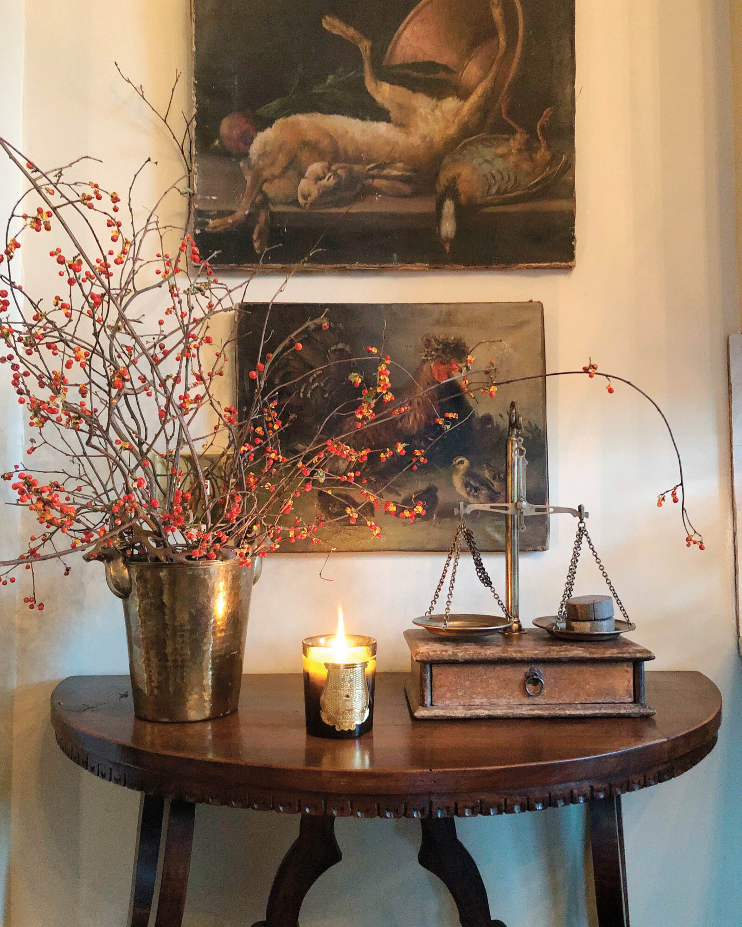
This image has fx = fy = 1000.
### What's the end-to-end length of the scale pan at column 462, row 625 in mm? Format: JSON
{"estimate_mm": 119}

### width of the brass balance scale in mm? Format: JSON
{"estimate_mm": 268}

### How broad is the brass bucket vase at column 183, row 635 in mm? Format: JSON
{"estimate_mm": 181}

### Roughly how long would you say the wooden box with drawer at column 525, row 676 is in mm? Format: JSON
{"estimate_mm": 274}

